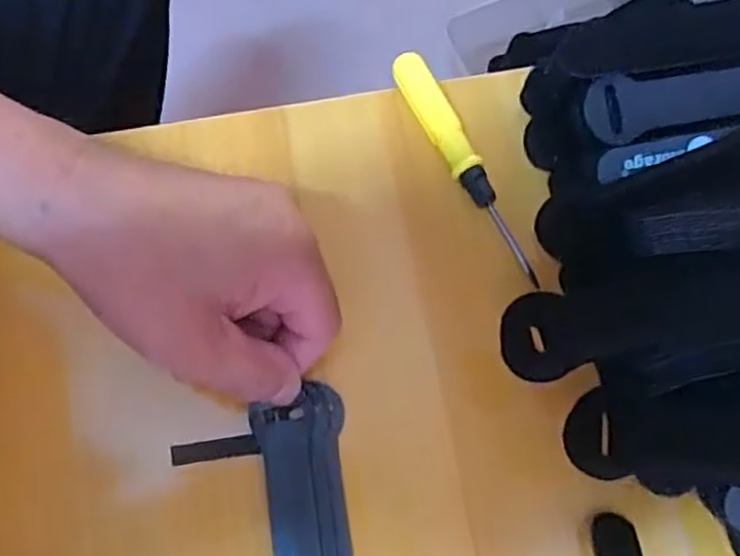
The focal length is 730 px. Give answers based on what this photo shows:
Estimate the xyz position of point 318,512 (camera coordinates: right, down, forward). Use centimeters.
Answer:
(-2.2, 10.0, 31.1)

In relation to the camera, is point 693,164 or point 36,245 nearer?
point 36,245

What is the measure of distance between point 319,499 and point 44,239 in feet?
0.509

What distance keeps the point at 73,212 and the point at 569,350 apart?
6.94 inches

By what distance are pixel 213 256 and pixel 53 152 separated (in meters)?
0.065

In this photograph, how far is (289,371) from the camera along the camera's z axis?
291mm

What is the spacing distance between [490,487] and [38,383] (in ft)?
1.322

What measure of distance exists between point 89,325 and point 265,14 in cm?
100.3

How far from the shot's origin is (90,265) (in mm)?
244

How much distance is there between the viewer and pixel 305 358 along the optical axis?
0.303m

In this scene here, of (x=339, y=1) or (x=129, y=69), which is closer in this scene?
(x=129, y=69)

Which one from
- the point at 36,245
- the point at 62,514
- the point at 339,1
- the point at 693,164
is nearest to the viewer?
the point at 36,245

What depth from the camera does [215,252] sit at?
25.7cm

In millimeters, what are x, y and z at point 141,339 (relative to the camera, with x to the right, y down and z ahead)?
(-81, 22, 258)

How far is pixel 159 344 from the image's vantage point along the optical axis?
0.260 m

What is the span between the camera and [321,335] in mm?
298

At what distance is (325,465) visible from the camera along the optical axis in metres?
0.313

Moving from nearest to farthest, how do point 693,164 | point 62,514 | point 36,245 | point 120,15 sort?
1. point 36,245
2. point 693,164
3. point 120,15
4. point 62,514

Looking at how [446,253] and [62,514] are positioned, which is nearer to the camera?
[446,253]

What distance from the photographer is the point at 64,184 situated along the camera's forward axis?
0.800ft

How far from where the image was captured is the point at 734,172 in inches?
10.91

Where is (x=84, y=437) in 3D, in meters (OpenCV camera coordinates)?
(-0.234, 0.131, 0.593)

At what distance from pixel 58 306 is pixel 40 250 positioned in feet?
1.205
